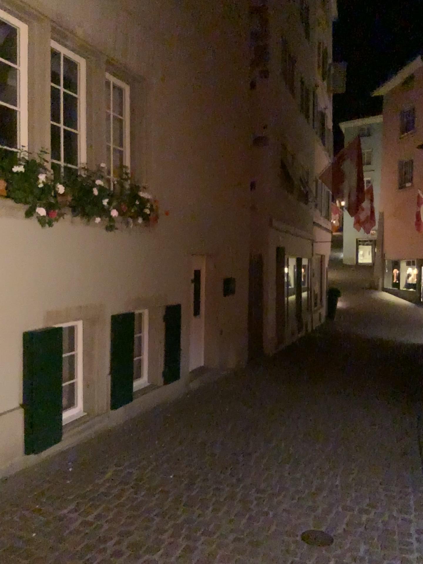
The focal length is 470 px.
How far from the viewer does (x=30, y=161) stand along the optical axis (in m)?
3.75

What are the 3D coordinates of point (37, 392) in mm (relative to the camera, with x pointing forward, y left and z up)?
(3967, 1455, -978)

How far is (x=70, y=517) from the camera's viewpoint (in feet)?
10.2

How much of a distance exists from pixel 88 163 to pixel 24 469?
2890mm

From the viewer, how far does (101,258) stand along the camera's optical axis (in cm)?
486

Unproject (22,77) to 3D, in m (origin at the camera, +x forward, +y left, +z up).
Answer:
(3.86, 1.54, 1.62)

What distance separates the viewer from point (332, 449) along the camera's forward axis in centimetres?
450

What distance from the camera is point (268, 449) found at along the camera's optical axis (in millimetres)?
4449

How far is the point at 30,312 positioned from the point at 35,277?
302 mm

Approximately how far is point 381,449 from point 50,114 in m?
4.41

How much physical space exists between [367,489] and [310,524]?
2.62 ft

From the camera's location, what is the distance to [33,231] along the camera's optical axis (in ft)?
13.0

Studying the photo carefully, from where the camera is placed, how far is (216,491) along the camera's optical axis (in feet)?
11.6

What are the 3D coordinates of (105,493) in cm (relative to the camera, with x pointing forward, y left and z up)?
(348, 77, -160)

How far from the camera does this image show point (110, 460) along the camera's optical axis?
4098mm

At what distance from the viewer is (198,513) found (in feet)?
10.5
